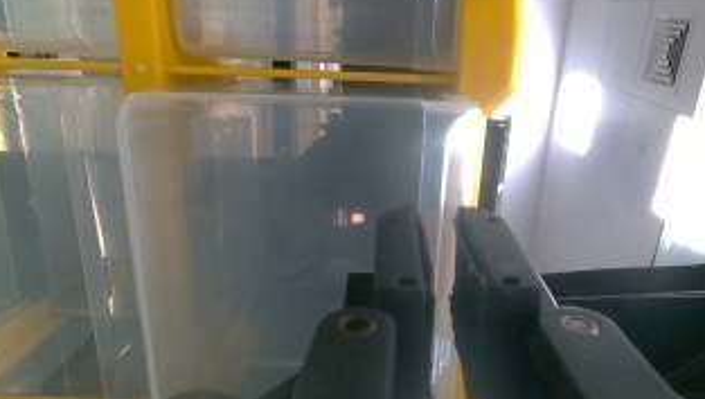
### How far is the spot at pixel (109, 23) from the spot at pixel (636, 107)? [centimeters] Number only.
353

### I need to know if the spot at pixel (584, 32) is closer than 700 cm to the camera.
yes

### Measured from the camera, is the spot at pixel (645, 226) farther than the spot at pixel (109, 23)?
yes

